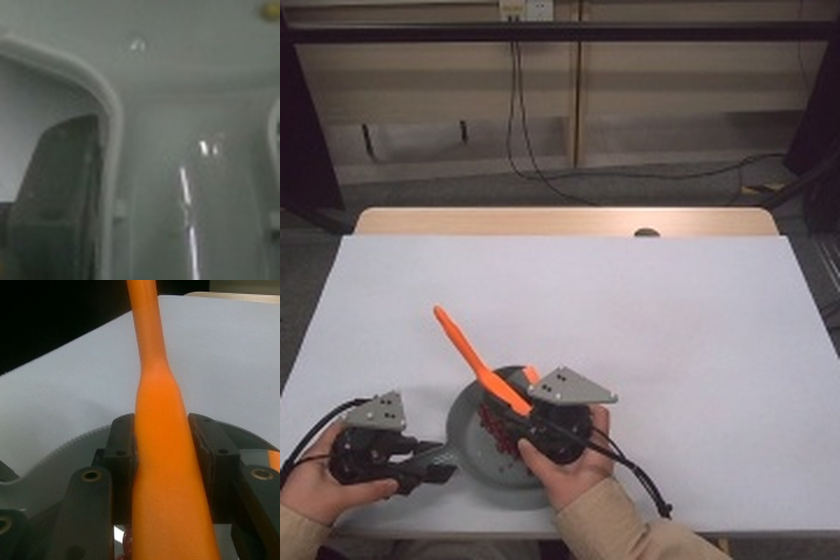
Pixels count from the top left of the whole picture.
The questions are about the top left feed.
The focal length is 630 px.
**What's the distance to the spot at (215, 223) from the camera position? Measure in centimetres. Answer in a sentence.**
The distance from the camera to the spot at (215, 223) comes out to 8.5 centimetres.

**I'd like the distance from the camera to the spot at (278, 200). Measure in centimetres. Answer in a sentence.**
Relative to the camera, the spot at (278, 200) sits at a depth of 8.6 centimetres.

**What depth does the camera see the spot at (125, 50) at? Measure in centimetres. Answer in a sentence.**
The distance between the lens and the spot at (125, 50) is 13.4 centimetres.

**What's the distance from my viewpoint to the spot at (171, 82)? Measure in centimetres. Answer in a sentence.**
The photo places the spot at (171, 82) at a depth of 13.0 centimetres.

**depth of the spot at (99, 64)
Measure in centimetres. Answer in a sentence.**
In camera coordinates, the spot at (99, 64) has a depth of 12.9 centimetres.

